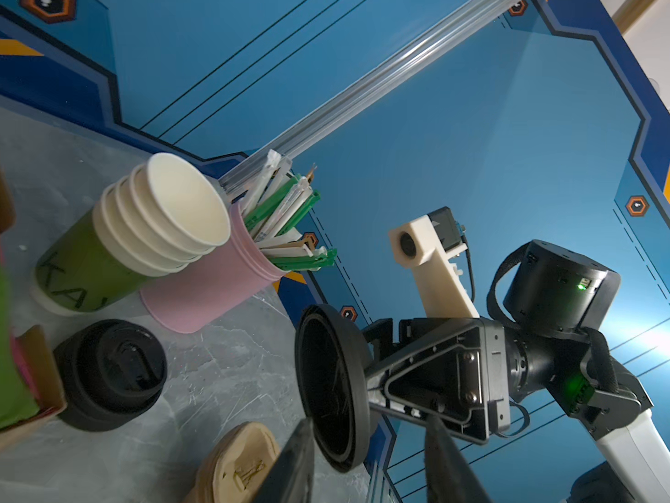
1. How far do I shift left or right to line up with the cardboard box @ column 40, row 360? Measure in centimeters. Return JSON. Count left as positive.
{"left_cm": 23.0}
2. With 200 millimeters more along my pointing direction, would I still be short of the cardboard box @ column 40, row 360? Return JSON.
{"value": false}
